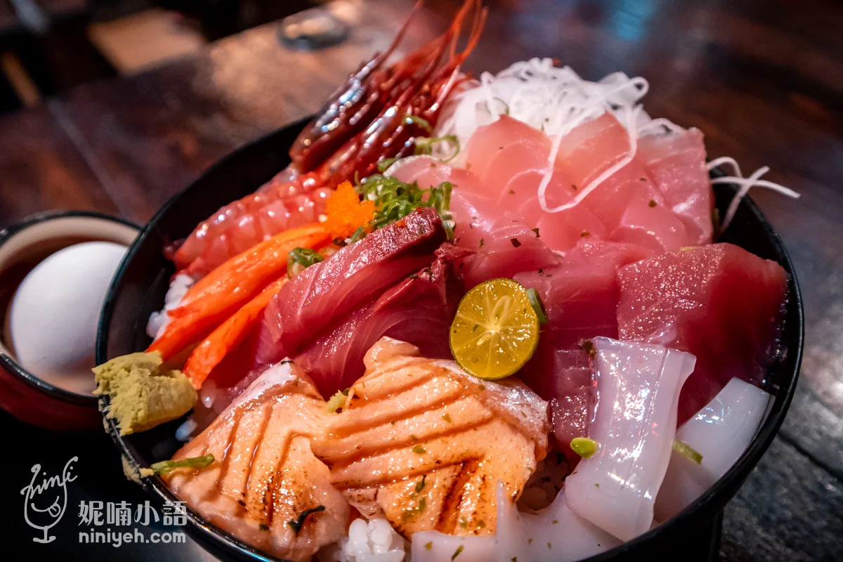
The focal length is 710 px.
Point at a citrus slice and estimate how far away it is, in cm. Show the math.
Location: (494, 329)
Endpoints: (480, 377), (510, 279)
Span in the image = sqrt((510 - 480)^2 + (377 - 279)^2) = 102 px
Actual span: about 2.4 cm
Depth = focal length * actual span / span in the image = 710 * 2.4 / 102 = 16.7 cm
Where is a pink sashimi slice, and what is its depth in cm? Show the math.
Location: (345, 282)
Endpoints: (258, 345), (440, 219)
Span in the image = sqrt((440 - 258)^2 + (345 - 219)^2) = 221 px
Actual span: about 5.6 cm
Depth = focal length * actual span / span in the image = 710 * 5.6 / 221 = 18.0 cm
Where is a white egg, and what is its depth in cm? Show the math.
Location: (62, 312)
Endpoints: (42, 378), (86, 242)
Span in the image = sqrt((86 - 42)^2 + (378 - 242)^2) = 143 px
Actual span: about 4.6 cm
Depth = focal length * actual span / span in the image = 710 * 4.6 / 143 = 22.8 cm
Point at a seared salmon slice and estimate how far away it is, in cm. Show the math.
Location: (433, 442)
Endpoints: (315, 440), (545, 451)
Span in the image = sqrt((545 - 315)^2 + (451 - 440)^2) = 230 px
Actual span: about 5.1 cm
Depth = focal length * actual span / span in the image = 710 * 5.1 / 230 = 15.7 cm
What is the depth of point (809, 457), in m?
0.201
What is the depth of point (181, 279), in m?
0.218
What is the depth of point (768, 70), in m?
0.335
